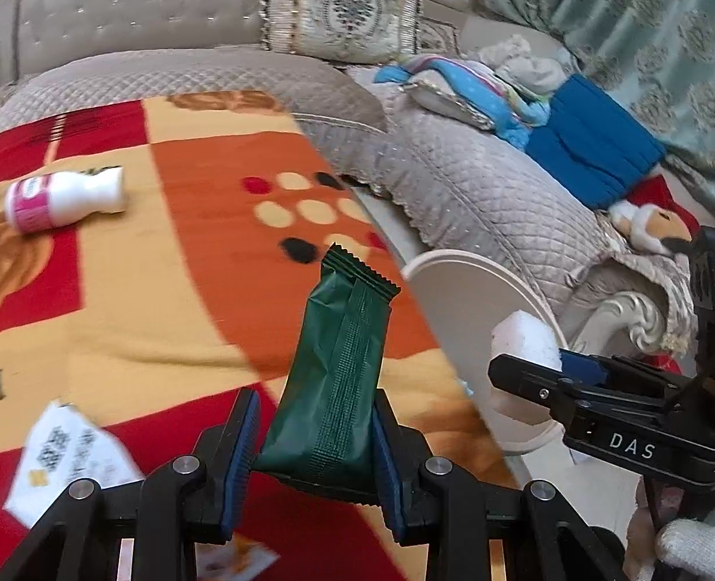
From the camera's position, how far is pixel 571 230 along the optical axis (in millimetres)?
729

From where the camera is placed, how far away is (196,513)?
58mm

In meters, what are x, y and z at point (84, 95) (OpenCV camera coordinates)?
(-0.762, -0.597, 0.688)

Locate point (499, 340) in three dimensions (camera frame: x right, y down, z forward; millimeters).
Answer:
(82, 27, 192)

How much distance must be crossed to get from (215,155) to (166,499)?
0.368m

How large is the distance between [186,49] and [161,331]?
133.6cm

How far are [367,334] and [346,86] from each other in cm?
117.6

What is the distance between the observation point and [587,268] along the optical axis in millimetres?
630

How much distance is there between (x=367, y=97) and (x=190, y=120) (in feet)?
2.894

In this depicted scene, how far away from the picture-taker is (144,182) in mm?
290

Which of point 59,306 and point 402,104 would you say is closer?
point 59,306

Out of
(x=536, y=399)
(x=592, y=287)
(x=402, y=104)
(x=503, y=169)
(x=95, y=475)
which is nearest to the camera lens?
(x=95, y=475)

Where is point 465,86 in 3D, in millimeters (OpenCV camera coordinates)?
(349, -627, 934)

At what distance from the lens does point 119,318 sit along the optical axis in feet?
0.638

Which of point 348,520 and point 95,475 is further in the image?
point 348,520

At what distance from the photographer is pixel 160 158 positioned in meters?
0.323

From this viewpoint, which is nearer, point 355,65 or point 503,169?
point 503,169

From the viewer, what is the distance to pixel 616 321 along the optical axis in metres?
0.573

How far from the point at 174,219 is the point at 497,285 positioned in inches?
16.24

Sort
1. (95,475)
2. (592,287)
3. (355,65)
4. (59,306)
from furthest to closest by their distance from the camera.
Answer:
(355,65)
(592,287)
(59,306)
(95,475)

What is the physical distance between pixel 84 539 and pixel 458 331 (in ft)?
1.811

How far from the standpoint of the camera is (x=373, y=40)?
49.66 inches

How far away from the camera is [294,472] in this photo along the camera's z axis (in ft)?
0.293
